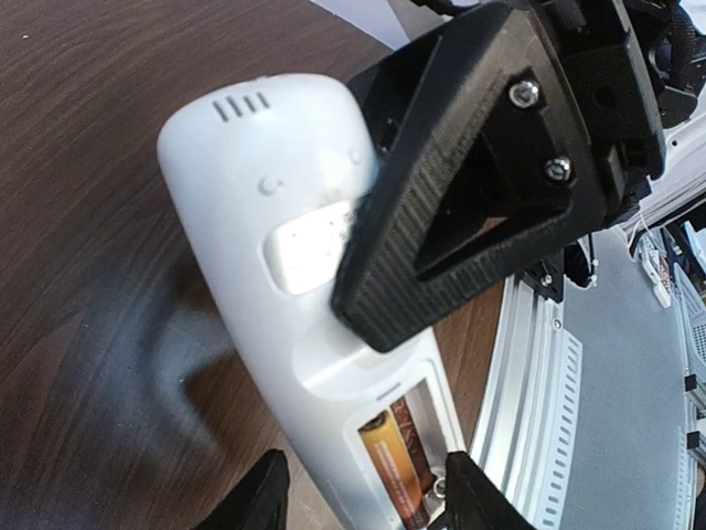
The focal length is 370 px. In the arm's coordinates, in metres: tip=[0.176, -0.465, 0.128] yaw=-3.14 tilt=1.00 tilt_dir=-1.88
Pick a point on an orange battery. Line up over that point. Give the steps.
Orange battery: at (381, 436)
Going straight down, the gripper lands at: (366, 468)
Gap right in the picture ≈ -0.005 m, ignoring height (the point only appears right of the landing spot because of the viewpoint)
Gap up in the picture ≈ 0.007 m
Picture right, in the arm's axes = (cos(yaw), sin(yaw)) = (cos(-3.14), sin(-3.14)) = (-1.000, -0.002)
Picture up, in the arm's axes = (-sin(yaw), cos(yaw)) = (0.002, -1.000)
Move = gap right × picture right + gap up × picture up = -0.005 × (-1.000, -0.002) + 0.007 × (0.002, -1.000) = (0.005, -0.007) m
Goal = tip + move = (0.176, -0.465) + (0.005, -0.007) = (0.181, -0.472) m
Distance to move = √(0.005² + (-0.007)²) = 0.009 m
Lined up to begin with (within 0.02 m)? 0.009 < 0.02, so yes
